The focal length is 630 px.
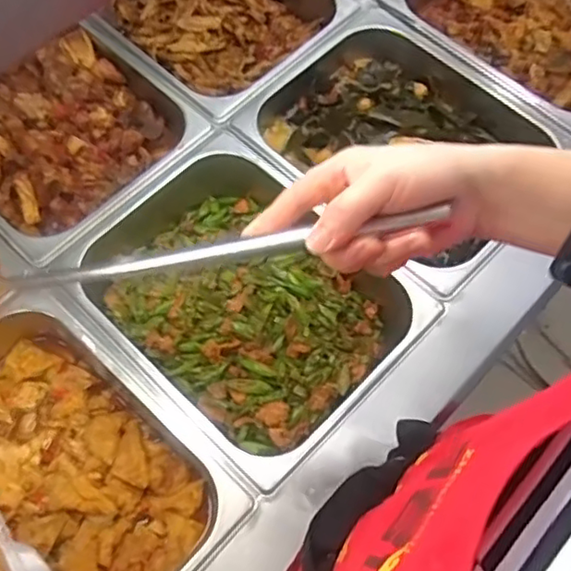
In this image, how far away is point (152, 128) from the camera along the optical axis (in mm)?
771

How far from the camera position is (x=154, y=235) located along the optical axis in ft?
2.421

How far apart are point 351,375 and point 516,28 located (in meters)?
0.528

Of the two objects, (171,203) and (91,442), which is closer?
(91,442)

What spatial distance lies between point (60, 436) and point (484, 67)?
2.115ft

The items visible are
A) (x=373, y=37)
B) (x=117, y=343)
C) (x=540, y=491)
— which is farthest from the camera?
(x=373, y=37)

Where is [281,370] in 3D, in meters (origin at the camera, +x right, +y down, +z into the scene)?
(-0.005, 0.086, 0.631)

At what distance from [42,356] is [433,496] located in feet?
1.539

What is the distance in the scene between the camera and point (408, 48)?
81.2 centimetres

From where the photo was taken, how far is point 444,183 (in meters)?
0.367

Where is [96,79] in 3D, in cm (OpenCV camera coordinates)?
(-23.1, -25.1, 75.7)

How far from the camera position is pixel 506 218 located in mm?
386

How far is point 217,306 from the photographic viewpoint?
66.4 cm

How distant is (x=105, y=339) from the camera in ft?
1.983

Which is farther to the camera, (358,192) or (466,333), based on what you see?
(466,333)

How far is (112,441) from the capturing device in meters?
0.596

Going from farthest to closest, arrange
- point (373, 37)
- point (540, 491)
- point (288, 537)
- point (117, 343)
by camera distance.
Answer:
1. point (373, 37)
2. point (117, 343)
3. point (288, 537)
4. point (540, 491)

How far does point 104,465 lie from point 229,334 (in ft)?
0.583

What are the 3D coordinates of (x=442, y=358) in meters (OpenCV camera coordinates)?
(0.151, 0.071, 0.624)

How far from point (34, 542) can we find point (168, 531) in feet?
0.402

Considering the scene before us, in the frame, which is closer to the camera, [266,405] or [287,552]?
[287,552]

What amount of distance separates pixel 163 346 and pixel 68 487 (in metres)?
0.162

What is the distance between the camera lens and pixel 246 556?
1.817 ft
